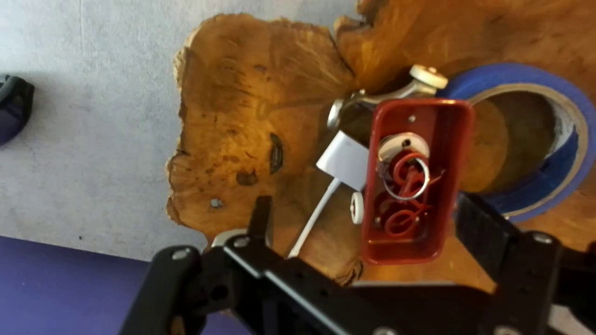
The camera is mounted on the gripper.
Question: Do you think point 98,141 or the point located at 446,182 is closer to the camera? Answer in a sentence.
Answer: Comparing point 98,141 and the point located at 446,182, the smaller distance from the camera belongs to the point located at 446,182.

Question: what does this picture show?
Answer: a black robot gripper is over a wooden slab holding a small red tray with bits inside, a roll of blue tape and a white square piece with a stem, on a grey surface.

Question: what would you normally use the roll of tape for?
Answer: it's for sticking things down or masking off surfaces.

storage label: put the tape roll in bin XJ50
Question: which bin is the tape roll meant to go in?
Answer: bin XJ50

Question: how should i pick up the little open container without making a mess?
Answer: keep it level and grip it gently by the sides so the loose bits don't spill out.

